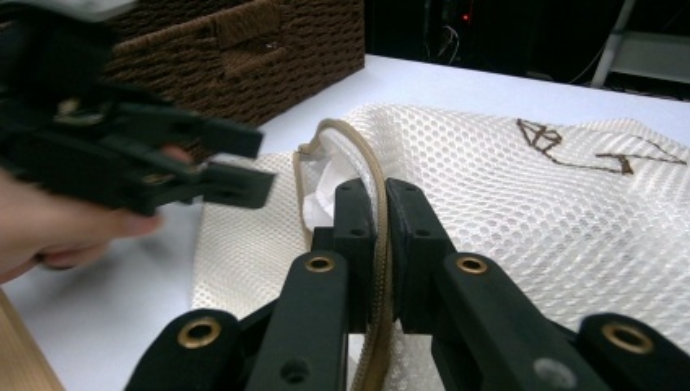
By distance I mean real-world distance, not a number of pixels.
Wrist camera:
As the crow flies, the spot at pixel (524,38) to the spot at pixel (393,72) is one thousand two hundred six millimetres.
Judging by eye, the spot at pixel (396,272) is eighty-five millimetres from the camera.
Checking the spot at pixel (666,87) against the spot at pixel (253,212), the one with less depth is the spot at pixel (253,212).
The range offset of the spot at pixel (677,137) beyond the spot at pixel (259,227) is fifty millimetres.
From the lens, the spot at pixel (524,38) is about one thousand three hundred eighty-nine millimetres away.
